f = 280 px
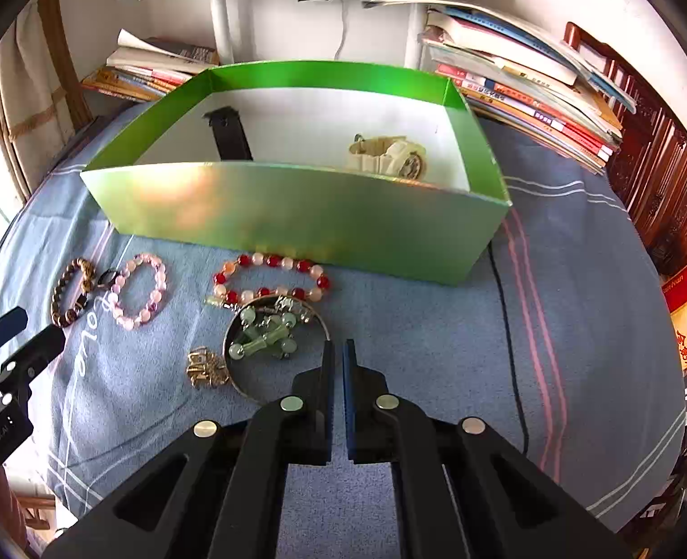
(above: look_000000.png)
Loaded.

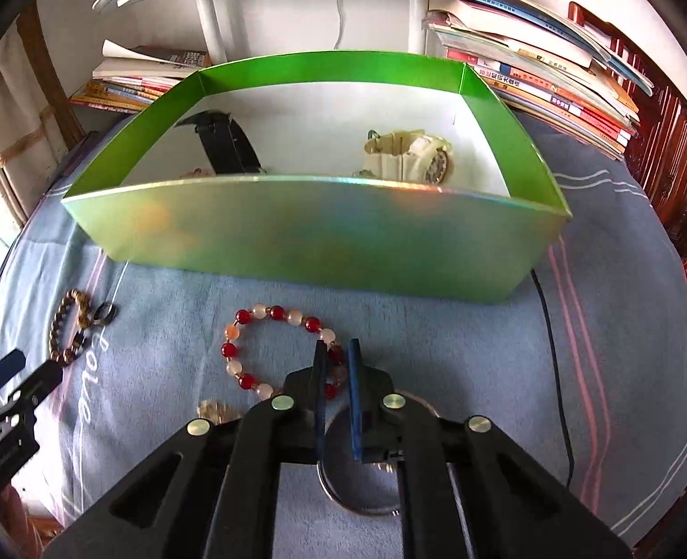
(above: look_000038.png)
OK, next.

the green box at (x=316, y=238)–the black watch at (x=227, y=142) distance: 3.3 inches
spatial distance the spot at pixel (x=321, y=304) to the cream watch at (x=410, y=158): 3.8 inches
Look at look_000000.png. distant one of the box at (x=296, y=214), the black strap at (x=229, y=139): The black strap
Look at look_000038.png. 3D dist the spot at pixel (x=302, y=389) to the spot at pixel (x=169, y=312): 4.3 inches
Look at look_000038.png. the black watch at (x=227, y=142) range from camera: 5.2 inches
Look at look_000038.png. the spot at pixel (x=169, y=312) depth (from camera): 5.7 inches
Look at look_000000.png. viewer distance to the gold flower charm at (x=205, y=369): 4.8 inches
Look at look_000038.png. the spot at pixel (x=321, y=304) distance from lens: 5.7 inches
